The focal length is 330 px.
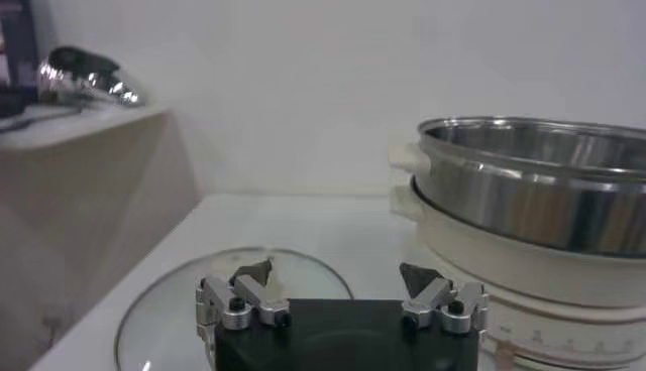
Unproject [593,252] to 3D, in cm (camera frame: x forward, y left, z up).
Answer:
(26.5, -21.6, -5.3)

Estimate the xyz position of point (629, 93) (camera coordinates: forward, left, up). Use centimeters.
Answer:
(65.9, -61.0, 18.8)

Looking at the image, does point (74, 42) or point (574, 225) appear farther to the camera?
point (74, 42)

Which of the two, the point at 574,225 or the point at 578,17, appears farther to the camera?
the point at 578,17

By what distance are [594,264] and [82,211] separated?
1.01 meters

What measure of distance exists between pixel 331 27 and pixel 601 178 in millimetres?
544

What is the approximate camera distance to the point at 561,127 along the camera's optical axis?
0.47 m

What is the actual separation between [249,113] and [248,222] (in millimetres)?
238

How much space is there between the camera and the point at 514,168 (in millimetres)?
278

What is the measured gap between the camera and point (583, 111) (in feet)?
2.22

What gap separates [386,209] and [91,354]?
535 millimetres

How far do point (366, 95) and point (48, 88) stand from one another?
0.62 m

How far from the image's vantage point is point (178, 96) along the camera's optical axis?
2.343 ft

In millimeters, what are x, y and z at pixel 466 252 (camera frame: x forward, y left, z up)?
(335, -144, -66)

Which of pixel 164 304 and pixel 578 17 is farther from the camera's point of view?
pixel 578 17

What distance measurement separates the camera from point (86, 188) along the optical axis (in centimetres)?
80.5

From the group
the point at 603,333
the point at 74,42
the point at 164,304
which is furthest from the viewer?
the point at 74,42

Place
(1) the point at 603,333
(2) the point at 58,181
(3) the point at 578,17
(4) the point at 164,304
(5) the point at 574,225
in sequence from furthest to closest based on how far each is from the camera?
(2) the point at 58,181
(3) the point at 578,17
(4) the point at 164,304
(1) the point at 603,333
(5) the point at 574,225

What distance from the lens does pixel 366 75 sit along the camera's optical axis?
0.68 metres

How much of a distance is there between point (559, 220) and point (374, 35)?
51.3 centimetres

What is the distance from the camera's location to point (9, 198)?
0.83m

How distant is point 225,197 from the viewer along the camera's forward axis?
763 mm

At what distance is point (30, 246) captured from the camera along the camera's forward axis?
34.75 inches
